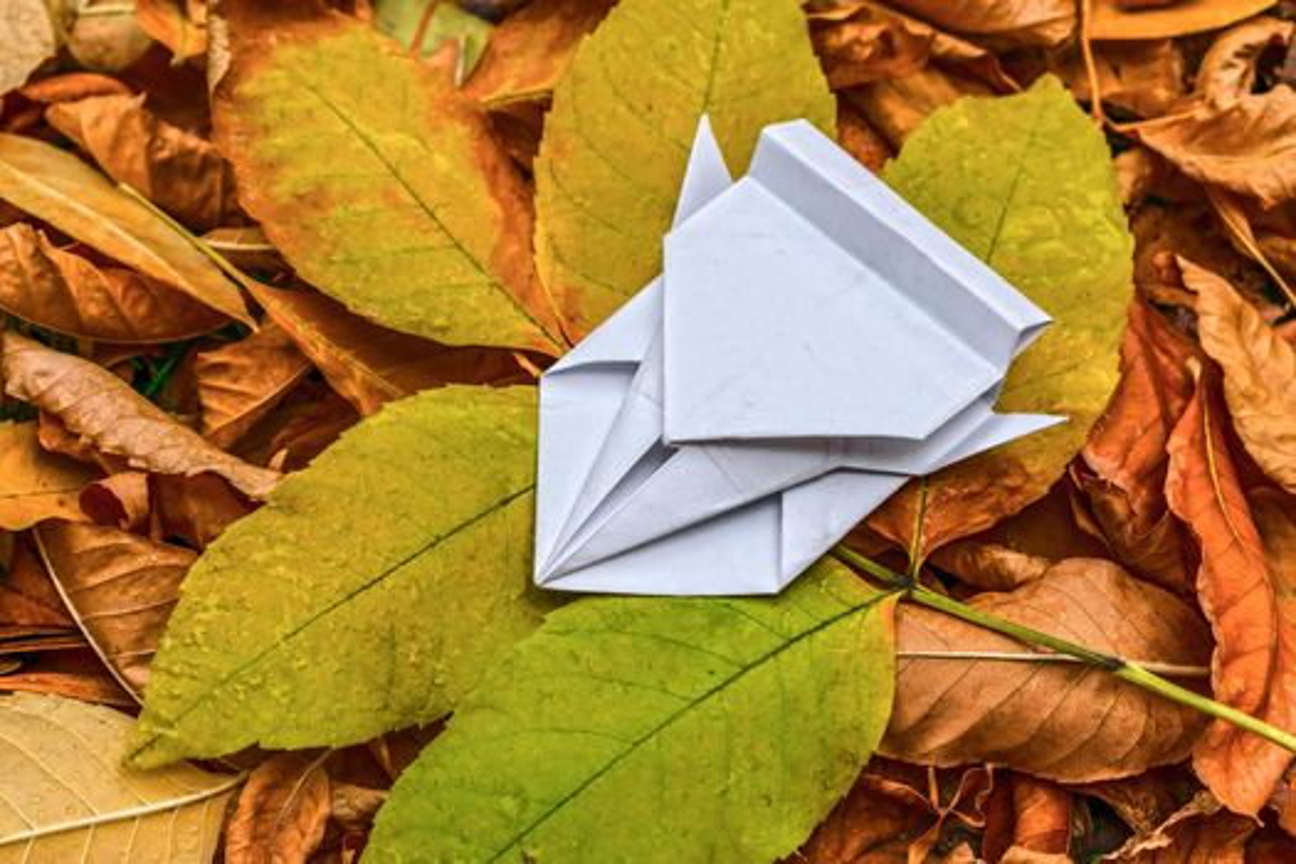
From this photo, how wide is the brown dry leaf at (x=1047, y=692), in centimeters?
4.2 cm
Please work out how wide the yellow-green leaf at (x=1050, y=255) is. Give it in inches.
2.2 in
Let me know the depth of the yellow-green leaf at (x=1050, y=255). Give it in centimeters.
44.1 cm
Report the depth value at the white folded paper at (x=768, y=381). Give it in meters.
0.418 m
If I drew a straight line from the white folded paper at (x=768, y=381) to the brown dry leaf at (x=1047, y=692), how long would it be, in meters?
0.090 m
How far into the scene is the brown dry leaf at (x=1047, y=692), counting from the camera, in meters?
0.438 m
